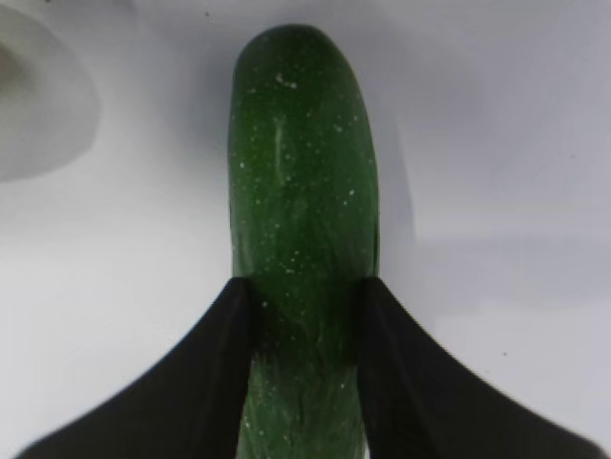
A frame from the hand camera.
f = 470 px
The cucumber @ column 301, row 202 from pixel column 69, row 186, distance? 3.0 inches
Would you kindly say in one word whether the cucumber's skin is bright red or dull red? Green
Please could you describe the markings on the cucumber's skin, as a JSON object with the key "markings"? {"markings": "small pale specks"}
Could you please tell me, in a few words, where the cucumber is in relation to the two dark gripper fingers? Between the two fingers
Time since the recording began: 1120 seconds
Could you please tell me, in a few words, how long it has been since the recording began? 1120 seconds
